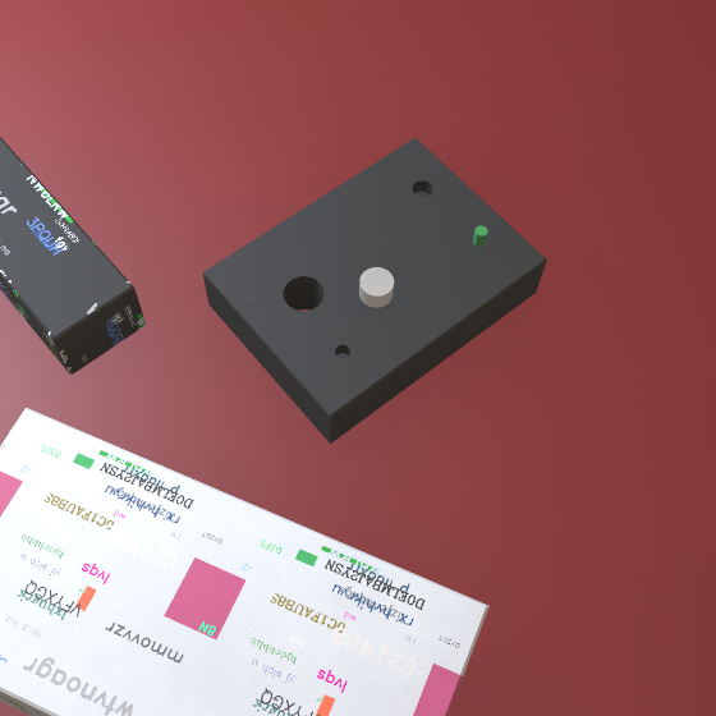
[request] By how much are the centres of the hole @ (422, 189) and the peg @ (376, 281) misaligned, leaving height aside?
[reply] About 0.049 m
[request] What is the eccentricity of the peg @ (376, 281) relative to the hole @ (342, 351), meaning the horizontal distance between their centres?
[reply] About 0.026 m
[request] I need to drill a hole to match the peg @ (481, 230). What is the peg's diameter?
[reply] About 0.004 m
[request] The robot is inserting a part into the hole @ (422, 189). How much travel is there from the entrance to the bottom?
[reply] About 0.006 m
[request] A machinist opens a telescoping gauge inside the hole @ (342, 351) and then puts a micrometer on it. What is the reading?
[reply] About 0.005 m
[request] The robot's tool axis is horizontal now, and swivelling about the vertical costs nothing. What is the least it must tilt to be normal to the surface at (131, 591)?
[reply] About 90°
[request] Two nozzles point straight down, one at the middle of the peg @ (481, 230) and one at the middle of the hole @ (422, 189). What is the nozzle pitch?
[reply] About 0.031 m
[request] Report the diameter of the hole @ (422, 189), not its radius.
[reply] About 0.008 m
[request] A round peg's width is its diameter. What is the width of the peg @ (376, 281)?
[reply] About 0.012 m
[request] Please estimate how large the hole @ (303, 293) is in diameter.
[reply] About 0.014 m
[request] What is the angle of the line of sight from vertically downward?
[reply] About 29°
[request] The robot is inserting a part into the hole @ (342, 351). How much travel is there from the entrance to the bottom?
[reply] About 0.006 m
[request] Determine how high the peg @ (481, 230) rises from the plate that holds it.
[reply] About 0.007 m
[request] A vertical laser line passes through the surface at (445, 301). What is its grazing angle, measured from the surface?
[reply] About 90°
